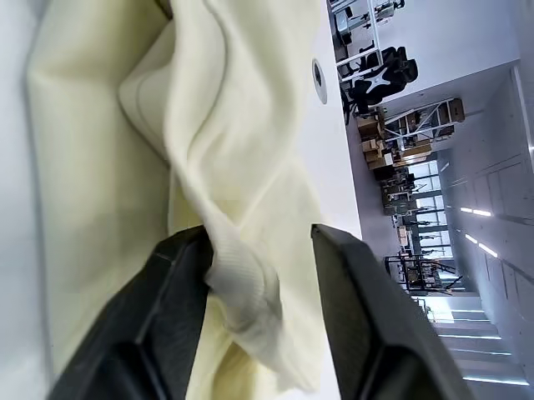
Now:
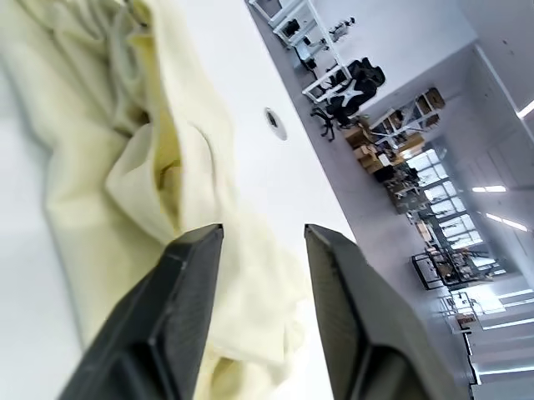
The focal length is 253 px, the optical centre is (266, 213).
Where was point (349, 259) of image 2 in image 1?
on the gripper
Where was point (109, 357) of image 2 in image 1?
on the gripper
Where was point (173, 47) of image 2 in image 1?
out of view
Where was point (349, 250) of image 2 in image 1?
on the gripper
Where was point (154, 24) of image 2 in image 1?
out of view
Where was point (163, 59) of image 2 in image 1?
out of view
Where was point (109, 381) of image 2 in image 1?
on the gripper
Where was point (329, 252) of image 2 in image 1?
on the gripper
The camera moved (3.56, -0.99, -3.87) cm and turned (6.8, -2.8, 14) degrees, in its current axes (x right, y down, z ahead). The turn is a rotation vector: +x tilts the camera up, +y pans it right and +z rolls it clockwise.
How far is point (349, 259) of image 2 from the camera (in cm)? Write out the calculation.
Match in image 1: it moves with the camera, so can't triangulate
Depth by eye ~ 7.0 cm
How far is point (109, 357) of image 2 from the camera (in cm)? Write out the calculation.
Match in image 1: it moves with the camera, so can't triangulate
Depth by eye ~ 4.7 cm
